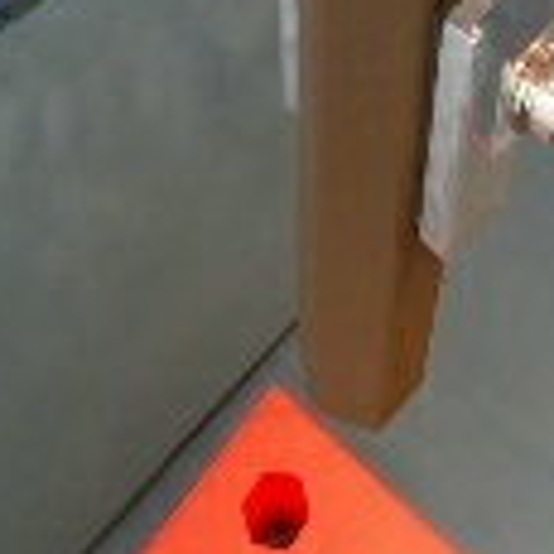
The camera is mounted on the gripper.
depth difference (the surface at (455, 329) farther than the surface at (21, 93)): 76 millimeters
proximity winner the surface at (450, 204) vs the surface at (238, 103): the surface at (450, 204)
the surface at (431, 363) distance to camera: 494 millimeters
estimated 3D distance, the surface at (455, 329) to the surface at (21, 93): 291 millimeters
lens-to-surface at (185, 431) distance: 475 millimeters
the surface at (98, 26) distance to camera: 450 millimeters
